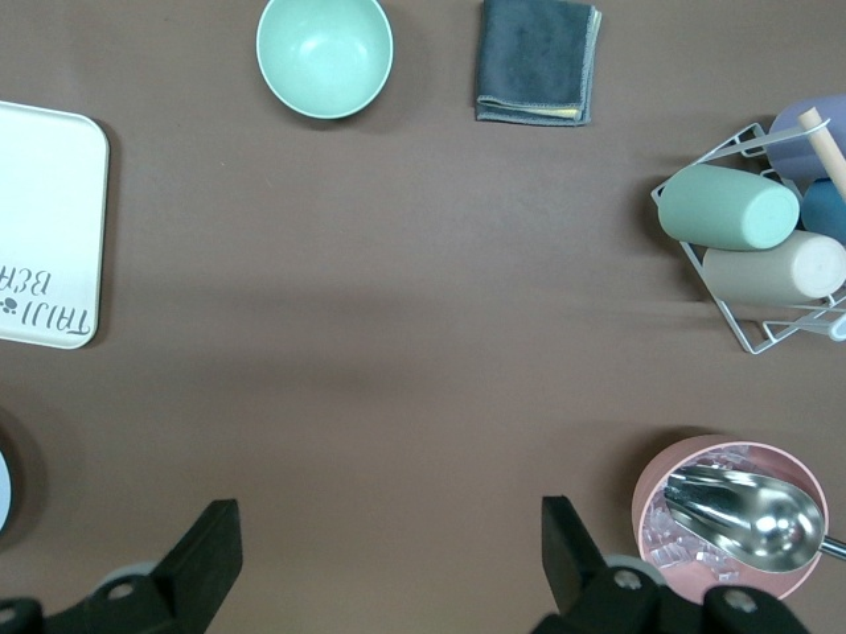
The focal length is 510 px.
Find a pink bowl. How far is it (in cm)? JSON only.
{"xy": [689, 580], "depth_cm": 58.2}
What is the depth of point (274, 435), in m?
0.615
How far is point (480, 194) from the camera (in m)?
0.570
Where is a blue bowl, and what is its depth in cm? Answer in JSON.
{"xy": [324, 52], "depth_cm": 54.6}
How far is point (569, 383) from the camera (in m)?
0.601
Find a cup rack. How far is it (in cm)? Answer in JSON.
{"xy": [742, 144], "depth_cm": 51.8}
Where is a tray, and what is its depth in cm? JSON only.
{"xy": [54, 152], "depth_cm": 56.6}
